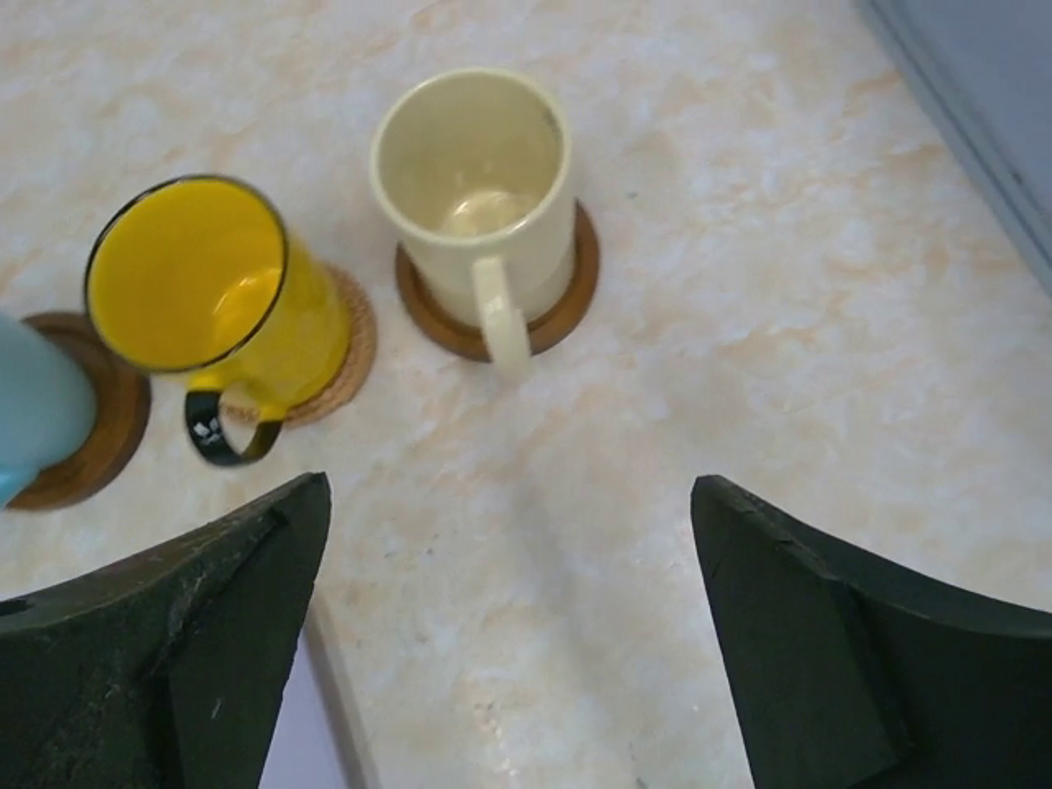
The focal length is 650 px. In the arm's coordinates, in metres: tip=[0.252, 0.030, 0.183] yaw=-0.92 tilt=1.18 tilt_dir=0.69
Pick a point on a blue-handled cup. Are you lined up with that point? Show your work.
Blue-handled cup: at (45, 393)
Where the gripper would land if it went straight down: (551, 547)
Offset right in the image: about -0.229 m
Offset up in the image: about 0.065 m
Image right, in the arm's axes = (cos(yaw), sin(yaw)) = (cos(-0.92), sin(-0.92)) = (0.606, -0.796)
Image up, in the arm's axes = (-sin(yaw), cos(yaw)) = (0.796, 0.606)
Move = offset right * image right + offset up * image up = -0.229 * (0.606, -0.796) + 0.065 * (0.796, 0.606) = (-0.087, 0.222) m
Target = tip + move = (0.252, 0.030) + (-0.087, 0.222) = (0.165, 0.252) m
Distance to move = sqrt((-0.087)^2 + 0.222^2) = 0.238 m
Lined up (within 0.02 m)? 0.238 >= 0.02, so no
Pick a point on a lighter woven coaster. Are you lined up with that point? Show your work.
Lighter woven coaster: at (359, 360)
Where the gripper would land if it went straight down: (551, 547)
Offset right in the image: about -0.099 m
Offset up in the image: about 0.094 m
Image right, in the arm's axes = (cos(yaw), sin(yaw)) = (cos(-0.92), sin(-0.92)) = (0.606, -0.796)
Image up, in the arm's axes = (-sin(yaw), cos(yaw)) = (0.796, 0.606)
Move = offset right * image right + offset up * image up = -0.099 * (0.606, -0.796) + 0.094 * (0.796, 0.606) = (0.015, 0.136) m
Target = tip + move = (0.252, 0.030) + (0.015, 0.136) = (0.267, 0.166) m
Distance to move = sqrt(0.015^2 + 0.136^2) = 0.137 m
Lined up (within 0.02 m)? 0.137 >= 0.02, so no
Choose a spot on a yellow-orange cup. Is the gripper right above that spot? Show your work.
Yellow-orange cup: at (203, 291)
Where the gripper would land if it went straight down: (551, 547)
Offset right in the image: about -0.172 m
Offset up in the image: about 0.123 m
Image right, in the arm's axes = (cos(yaw), sin(yaw)) = (cos(-0.92), sin(-0.92)) = (0.606, -0.796)
Image up, in the arm's axes = (-sin(yaw), cos(yaw)) = (0.796, 0.606)
Move = offset right * image right + offset up * image up = -0.172 * (0.606, -0.796) + 0.123 * (0.796, 0.606) = (-0.006, 0.211) m
Target = tip + move = (0.252, 0.030) + (-0.006, 0.211) = (0.246, 0.241) m
Distance to move = sqrt((-0.006)^2 + 0.211^2) = 0.211 m
Lined up (within 0.02 m)? 0.211 >= 0.02, so no
